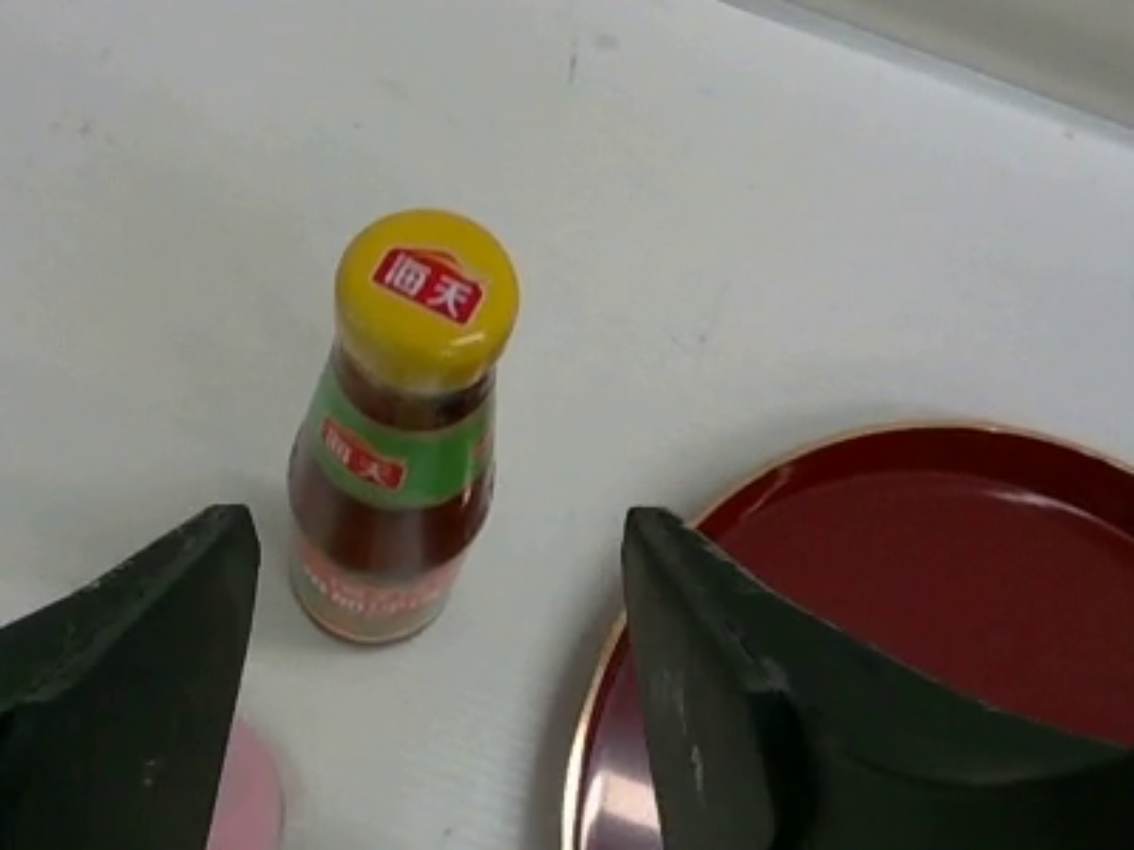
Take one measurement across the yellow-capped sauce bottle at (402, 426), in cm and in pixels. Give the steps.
True size ≈ 3.9 cm
Opposite edges: (311, 411), (492, 441)
Apparent size = sqrt((492 - 311)^2 + (441 - 411)^2) = 183 px
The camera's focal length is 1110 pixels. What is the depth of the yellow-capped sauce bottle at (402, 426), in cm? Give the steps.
Depth = focal length * true size / apparent size = 1110 * 3.9 / 183 = 23.7 cm
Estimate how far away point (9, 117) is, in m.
0.419
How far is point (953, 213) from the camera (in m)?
0.465
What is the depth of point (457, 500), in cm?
25.0
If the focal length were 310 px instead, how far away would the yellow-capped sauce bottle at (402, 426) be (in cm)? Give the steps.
Depth = focal length * true size / apparent size = 310 * 3.9 / 183 = 6.6 cm
